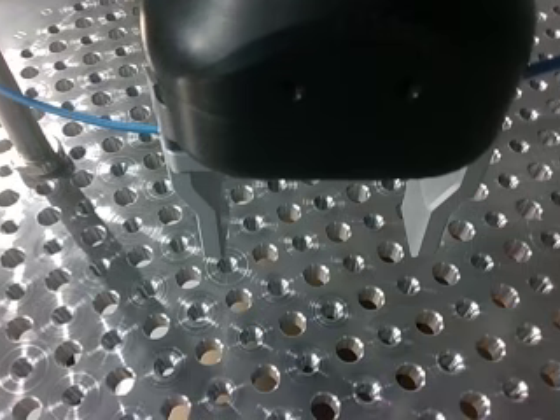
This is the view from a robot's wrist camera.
What's the length of the vector from the surface at column 146, row 170 to the surface at column 326, row 242? Roughly is fine. Use a full sentence. Measured in 3D, the distance from the surface at column 146, row 170 to the surface at column 326, row 242 is 8 centimeters.
distance from camera to the surface at column 464, row 382? Roughly is fine. Use a full sentence. The surface at column 464, row 382 has a depth from the camera of 16 centimeters.
distance camera the surface at column 326, row 242
Roughly is fine. Use a full sentence. The surface at column 326, row 242 is at a depth of 19 centimeters.
